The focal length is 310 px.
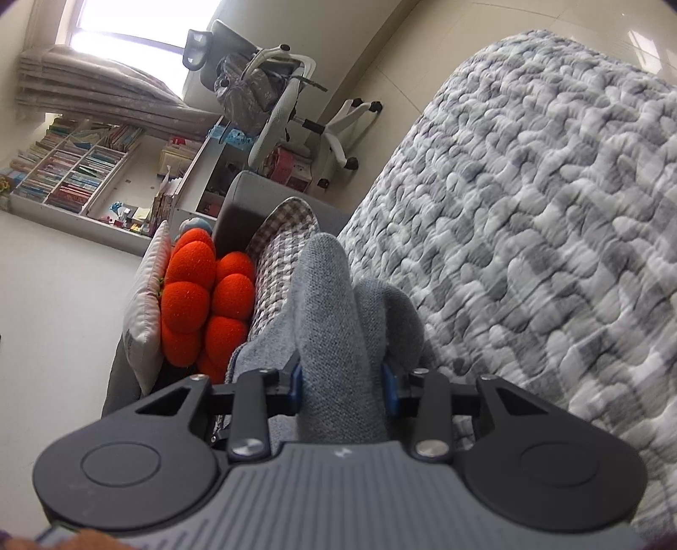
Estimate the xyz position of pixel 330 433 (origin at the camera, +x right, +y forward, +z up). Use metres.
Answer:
(-0.004, 0.096, -0.051)

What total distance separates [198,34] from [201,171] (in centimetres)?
78.2

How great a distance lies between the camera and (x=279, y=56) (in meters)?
1.208

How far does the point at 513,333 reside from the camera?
15.0 cm

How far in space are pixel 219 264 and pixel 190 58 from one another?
55.95 inches

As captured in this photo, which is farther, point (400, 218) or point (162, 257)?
point (162, 257)

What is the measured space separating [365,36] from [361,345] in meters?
2.162

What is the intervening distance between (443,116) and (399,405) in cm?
27.3

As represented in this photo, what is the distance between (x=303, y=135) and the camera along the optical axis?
6.621ft

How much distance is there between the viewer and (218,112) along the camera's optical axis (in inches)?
70.51

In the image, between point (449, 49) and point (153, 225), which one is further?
point (153, 225)

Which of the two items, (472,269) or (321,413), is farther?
(472,269)

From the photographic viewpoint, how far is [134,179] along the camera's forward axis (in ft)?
5.469

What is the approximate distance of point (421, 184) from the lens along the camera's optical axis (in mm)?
266

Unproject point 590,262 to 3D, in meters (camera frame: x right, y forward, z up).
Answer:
(0.121, 0.118, 0.009)

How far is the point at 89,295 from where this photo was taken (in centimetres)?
110.3

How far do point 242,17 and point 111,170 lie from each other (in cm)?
123.5

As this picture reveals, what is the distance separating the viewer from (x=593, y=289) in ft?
0.372

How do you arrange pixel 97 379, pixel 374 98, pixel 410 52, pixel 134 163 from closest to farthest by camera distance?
pixel 97 379, pixel 410 52, pixel 374 98, pixel 134 163

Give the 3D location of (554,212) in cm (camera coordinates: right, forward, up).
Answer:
(11.8, 14.3, 3.8)

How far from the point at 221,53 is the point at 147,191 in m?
0.984

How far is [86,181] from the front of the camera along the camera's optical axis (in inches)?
49.70

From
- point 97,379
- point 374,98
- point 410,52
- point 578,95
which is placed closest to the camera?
point 578,95
